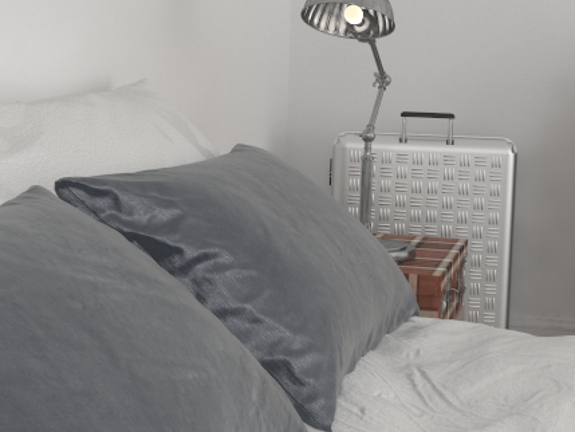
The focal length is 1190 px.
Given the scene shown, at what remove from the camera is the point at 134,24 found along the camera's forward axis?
2747 millimetres

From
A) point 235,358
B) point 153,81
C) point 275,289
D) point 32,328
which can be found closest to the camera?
point 32,328

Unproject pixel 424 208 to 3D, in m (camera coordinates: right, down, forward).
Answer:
(0.44, -0.02, 3.80)

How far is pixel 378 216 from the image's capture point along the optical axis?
381 centimetres

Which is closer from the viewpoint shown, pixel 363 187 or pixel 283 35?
pixel 363 187

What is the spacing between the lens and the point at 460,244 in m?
3.31

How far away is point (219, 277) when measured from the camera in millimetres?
1658

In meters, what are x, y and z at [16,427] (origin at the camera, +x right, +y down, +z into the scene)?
(-0.20, 0.16, 0.93)

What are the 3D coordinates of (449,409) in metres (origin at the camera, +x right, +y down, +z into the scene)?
(0.24, 0.29, 1.78)

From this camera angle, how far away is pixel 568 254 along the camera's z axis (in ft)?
13.1

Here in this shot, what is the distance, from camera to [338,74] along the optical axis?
13.5 ft

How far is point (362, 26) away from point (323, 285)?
1.26 metres

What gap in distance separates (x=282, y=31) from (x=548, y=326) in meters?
1.36

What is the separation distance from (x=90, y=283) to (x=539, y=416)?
2.44 ft

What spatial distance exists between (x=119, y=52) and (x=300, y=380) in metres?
1.26

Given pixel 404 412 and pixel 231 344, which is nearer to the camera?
pixel 231 344

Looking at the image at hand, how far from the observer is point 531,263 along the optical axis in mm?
4024

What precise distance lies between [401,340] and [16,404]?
1.23 metres

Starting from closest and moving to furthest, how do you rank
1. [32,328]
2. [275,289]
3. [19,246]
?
1. [32,328]
2. [19,246]
3. [275,289]

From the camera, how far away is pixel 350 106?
4118mm

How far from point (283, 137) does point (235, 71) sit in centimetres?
65

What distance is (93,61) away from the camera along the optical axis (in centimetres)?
254

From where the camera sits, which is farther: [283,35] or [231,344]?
[283,35]
